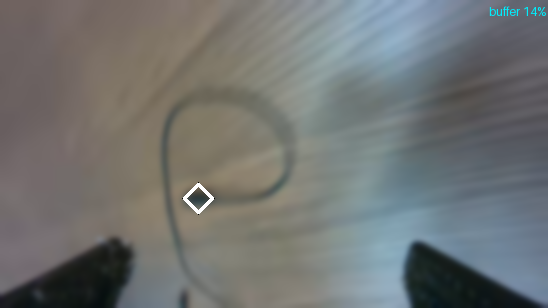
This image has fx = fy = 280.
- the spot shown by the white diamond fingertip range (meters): 0.238
